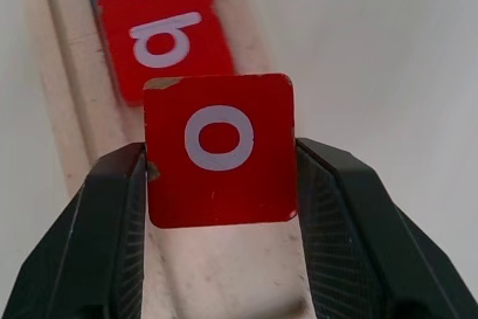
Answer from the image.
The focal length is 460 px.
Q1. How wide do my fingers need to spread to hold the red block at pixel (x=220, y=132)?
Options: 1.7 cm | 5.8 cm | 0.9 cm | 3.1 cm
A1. 3.1 cm

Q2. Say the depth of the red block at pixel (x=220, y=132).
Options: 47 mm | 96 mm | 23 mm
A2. 96 mm

